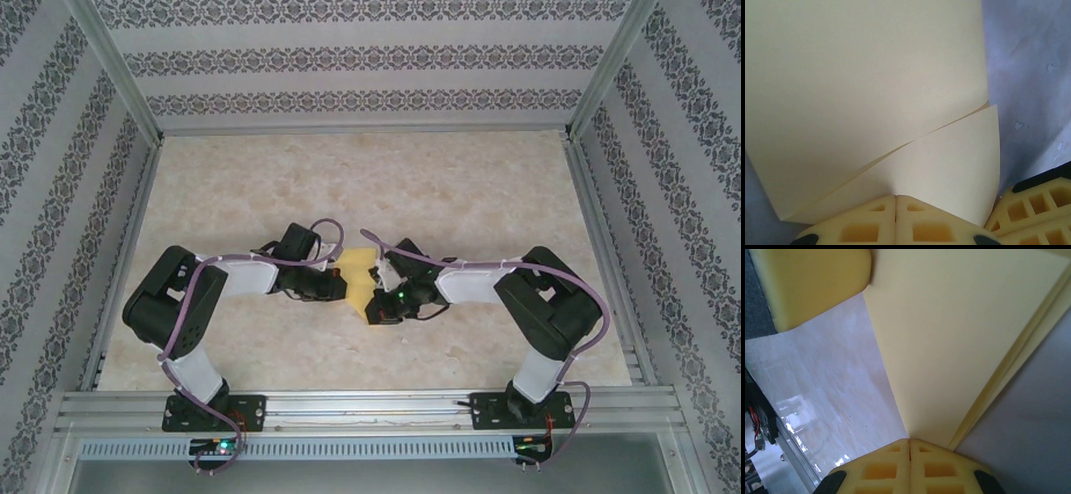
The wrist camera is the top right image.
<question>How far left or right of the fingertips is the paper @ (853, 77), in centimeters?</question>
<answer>Left: 1.3 cm.</answer>
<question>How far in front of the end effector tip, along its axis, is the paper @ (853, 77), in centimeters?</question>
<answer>0.6 cm.</answer>
